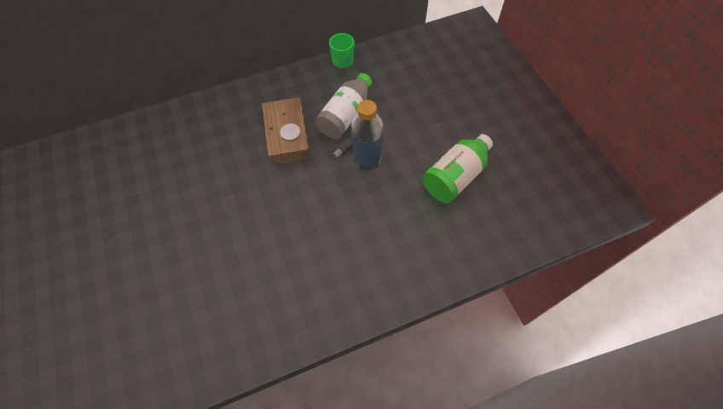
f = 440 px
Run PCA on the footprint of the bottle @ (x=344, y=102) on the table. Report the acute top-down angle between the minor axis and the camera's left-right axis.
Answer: Roughly 32°
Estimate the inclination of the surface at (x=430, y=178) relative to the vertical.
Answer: Roughly 1°
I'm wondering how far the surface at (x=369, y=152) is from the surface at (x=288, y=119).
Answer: Roughly 18 cm
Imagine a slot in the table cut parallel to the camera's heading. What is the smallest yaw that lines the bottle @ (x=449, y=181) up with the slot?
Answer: Roughly 46°
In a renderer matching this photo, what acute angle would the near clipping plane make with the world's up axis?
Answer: Roughly 62°
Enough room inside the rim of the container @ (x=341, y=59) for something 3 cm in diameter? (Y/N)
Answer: Y
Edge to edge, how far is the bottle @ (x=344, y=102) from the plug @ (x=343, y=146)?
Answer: Roughly 1 cm
